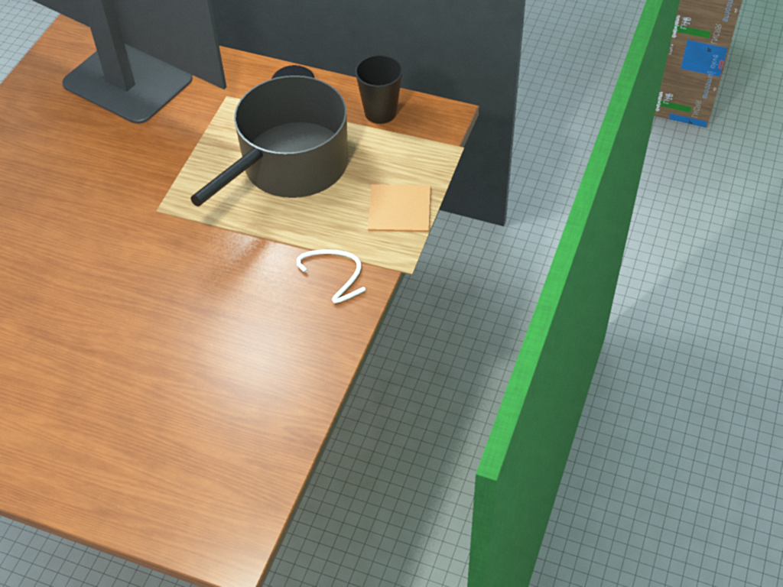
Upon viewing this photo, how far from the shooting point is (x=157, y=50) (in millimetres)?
2064

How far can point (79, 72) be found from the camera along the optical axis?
221.5cm

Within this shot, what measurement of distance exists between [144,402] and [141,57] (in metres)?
0.817

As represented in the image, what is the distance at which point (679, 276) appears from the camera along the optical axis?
2680 mm

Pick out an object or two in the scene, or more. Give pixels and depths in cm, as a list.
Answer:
- cup [379,87]: 203.1 cm

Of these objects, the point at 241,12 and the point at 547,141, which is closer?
the point at 241,12

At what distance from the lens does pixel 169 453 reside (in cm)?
169.4

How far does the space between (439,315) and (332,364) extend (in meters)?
0.866

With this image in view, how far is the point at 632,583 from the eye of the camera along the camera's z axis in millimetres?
2211

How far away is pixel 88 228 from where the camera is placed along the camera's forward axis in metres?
1.977

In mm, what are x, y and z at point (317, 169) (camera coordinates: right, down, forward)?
(-130, -219, 1963)

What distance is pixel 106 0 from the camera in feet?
6.615

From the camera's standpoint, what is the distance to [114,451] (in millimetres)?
1698

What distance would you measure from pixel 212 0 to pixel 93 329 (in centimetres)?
101.7

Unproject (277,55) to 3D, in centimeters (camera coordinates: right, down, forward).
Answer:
(-26.6, -55.7, 260.7)

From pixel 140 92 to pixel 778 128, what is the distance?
172.4 cm

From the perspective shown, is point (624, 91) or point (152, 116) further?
point (152, 116)

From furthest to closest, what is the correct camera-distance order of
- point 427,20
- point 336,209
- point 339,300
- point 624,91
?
point 427,20 → point 336,209 → point 339,300 → point 624,91
